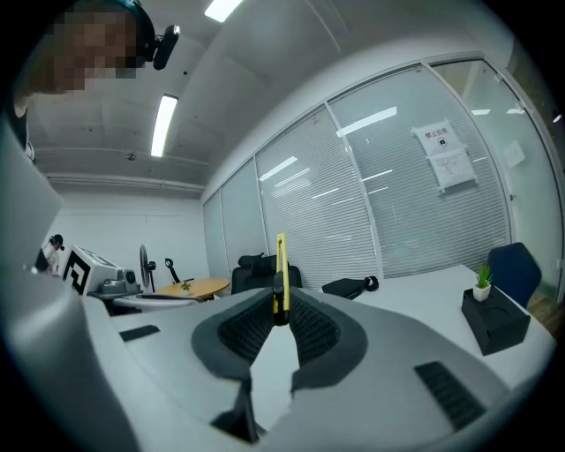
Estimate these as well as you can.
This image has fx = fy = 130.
[INFO] distance from camera to the surface at 209,218: 261.0 cm.
[INFO] measured depth of the surface at 406,235: 68.0 cm.
[INFO] nearest to cam (the surface at 358,126|the surface at 215,262): The surface at 358,126.
[INFO] line length the surface at 209,218 to the surface at 406,235: 304.5 cm.
[INFO] the surface at 347,154 camera depth: 92.1 cm.
[INFO] depth at the surface at 191,282: 164.7 cm.
[INFO] the surface at 357,258 depth estimate: 89.2 cm.
[INFO] the surface at 358,126 to the surface at 215,262 straight line: 295.8 cm.
